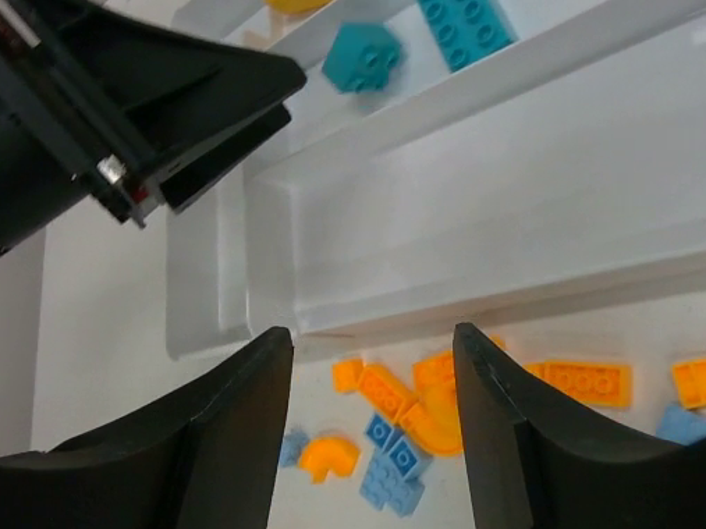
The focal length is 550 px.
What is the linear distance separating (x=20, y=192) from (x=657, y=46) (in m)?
0.257

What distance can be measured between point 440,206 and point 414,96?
0.183 ft

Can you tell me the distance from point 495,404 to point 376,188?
232 millimetres

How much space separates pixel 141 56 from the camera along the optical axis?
0.219m

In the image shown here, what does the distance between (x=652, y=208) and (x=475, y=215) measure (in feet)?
0.265

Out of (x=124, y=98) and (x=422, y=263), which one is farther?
(x=422, y=263)

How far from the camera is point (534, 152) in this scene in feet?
0.807

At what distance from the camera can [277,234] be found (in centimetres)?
34.4

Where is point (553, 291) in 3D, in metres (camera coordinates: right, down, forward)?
(0.082, 0.011, 0.221)

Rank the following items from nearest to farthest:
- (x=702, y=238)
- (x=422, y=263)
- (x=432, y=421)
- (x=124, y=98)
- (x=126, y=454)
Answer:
(x=126, y=454) < (x=702, y=238) < (x=124, y=98) < (x=432, y=421) < (x=422, y=263)

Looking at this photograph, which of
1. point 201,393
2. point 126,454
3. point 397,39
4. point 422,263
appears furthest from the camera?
point 397,39

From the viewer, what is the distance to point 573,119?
9.24 inches

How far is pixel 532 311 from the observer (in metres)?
0.239

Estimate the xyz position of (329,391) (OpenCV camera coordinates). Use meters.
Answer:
(-0.013, 0.074, 0.321)

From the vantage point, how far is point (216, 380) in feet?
0.344

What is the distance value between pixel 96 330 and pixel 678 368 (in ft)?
1.713

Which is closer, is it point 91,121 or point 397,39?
point 91,121

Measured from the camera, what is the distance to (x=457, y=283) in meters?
0.266

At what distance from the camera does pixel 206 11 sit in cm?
42.3

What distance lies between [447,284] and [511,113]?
88mm

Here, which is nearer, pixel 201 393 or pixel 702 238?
pixel 201 393

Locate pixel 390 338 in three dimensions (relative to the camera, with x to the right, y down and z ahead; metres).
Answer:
(0.020, 0.040, 0.293)

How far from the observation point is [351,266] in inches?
12.47
